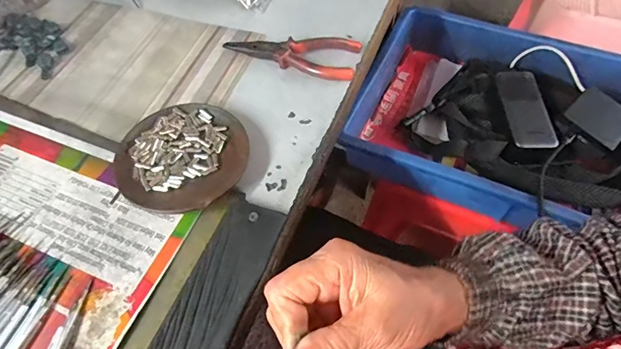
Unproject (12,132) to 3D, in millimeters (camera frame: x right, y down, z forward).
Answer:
(-291, -42, 382)

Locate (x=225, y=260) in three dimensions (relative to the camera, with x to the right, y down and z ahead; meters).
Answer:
(-0.064, 0.065, 0.297)

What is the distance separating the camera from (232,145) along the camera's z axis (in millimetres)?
354

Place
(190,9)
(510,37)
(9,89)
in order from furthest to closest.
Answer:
(510,37) > (190,9) > (9,89)

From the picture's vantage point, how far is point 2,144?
0.38m

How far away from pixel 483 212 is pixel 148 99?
1.351 ft

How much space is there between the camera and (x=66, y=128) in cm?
38.2

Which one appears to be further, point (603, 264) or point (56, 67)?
point (56, 67)

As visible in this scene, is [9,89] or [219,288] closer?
[219,288]

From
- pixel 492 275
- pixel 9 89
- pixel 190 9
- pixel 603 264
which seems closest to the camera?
pixel 492 275

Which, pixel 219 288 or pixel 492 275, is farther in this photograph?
pixel 219 288

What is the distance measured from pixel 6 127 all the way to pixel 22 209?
0.10m

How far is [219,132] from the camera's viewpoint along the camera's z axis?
1.199 feet

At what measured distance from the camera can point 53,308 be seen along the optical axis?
290mm

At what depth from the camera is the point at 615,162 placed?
498 millimetres

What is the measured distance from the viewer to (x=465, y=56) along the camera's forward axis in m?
0.64

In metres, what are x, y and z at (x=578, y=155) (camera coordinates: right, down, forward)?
(0.343, -0.025, 0.501)

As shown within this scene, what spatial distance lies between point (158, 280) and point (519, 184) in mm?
440

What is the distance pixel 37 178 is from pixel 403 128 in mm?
452

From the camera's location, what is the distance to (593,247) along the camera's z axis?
289 mm

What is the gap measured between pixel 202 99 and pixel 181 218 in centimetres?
13.4

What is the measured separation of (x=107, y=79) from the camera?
0.42 m

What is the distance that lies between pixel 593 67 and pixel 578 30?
25.8cm
